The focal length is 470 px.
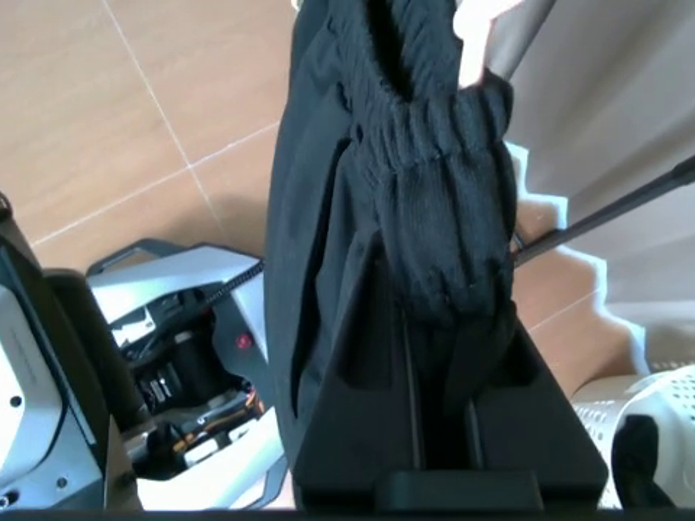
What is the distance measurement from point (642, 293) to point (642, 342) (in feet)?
0.795

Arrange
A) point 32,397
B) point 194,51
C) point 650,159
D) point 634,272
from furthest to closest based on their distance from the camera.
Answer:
point 194,51, point 634,272, point 650,159, point 32,397

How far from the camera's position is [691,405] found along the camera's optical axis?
3.362 feet

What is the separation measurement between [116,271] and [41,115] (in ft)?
2.018

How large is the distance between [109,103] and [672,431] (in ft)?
5.579

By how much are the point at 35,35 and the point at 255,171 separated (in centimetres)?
72.7

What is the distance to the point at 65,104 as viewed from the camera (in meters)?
1.308

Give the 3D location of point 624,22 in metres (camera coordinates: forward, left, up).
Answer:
(0.744, -0.468, 0.403)

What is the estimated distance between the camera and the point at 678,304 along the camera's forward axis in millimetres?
890

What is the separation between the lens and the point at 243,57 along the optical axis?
1.338 m

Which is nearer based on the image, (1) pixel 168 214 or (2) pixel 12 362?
(2) pixel 12 362

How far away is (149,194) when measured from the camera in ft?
4.157

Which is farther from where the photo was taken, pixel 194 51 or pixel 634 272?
pixel 194 51

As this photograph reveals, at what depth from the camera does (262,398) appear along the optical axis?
0.971 meters

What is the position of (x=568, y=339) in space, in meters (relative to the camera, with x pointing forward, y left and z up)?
(1.192, -0.588, -0.211)

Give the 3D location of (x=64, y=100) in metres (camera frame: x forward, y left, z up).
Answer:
(1.311, 0.763, 0.433)

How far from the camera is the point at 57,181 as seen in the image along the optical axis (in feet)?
4.178

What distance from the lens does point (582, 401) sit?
1069mm

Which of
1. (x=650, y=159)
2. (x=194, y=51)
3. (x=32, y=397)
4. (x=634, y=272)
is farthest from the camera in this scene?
(x=194, y=51)

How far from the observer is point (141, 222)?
1254mm

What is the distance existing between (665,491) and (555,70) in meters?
1.008

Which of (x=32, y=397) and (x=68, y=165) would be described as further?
(x=68, y=165)

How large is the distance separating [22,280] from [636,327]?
1.309 meters
